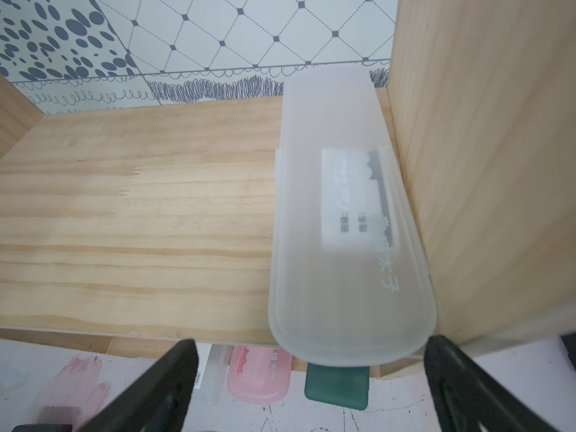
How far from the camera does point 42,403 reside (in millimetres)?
416

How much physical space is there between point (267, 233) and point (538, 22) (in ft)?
0.445

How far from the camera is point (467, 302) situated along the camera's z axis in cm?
7.6

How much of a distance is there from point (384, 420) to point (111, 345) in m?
0.385

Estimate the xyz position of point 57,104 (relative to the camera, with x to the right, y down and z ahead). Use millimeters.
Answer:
(-386, -176, 443)

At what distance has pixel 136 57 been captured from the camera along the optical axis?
34.2 centimetres

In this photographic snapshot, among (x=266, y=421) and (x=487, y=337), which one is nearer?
(x=487, y=337)

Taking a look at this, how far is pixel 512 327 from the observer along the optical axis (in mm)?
56

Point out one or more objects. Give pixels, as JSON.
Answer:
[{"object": "frosted clear case", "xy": [344, 224]}]

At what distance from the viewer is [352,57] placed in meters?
0.280

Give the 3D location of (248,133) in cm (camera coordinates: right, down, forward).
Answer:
(-3.3, -6.6, 21.2)

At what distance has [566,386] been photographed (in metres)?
0.285

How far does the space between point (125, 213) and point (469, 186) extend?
20.9 centimetres

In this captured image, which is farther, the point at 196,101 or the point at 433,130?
the point at 196,101

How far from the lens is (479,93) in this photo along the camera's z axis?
0.214ft

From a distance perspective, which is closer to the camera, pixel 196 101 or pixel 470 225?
pixel 470 225

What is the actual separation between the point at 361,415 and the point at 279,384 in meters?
0.129

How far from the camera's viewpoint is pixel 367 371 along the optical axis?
0.878 ft
